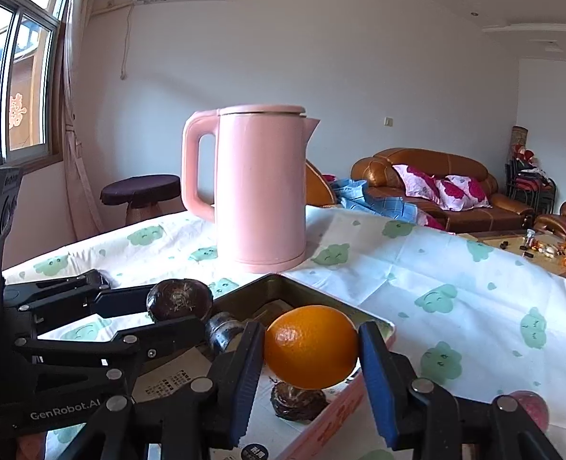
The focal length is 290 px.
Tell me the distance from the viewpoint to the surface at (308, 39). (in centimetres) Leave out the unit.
225.5
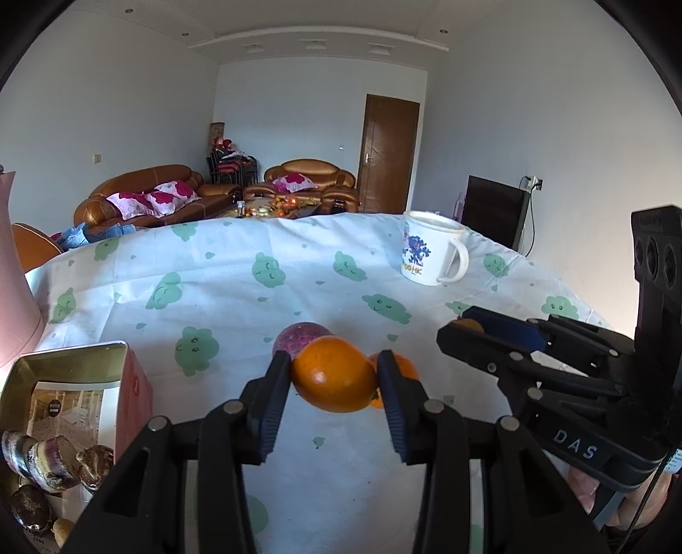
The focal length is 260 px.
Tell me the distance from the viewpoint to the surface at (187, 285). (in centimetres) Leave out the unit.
30.1
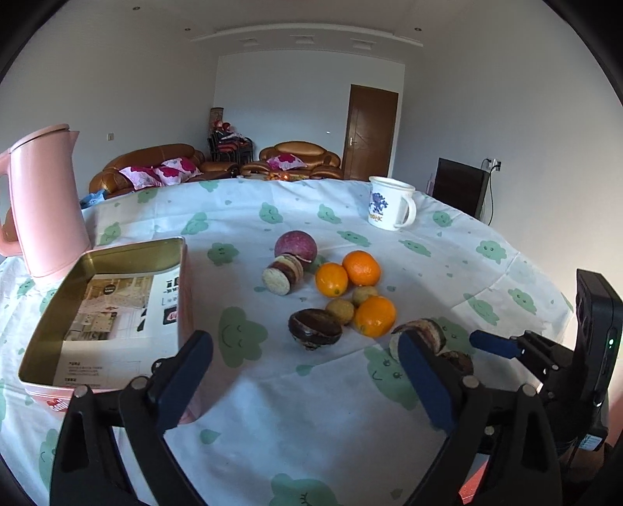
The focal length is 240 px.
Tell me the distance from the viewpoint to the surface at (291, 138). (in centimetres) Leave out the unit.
388.2
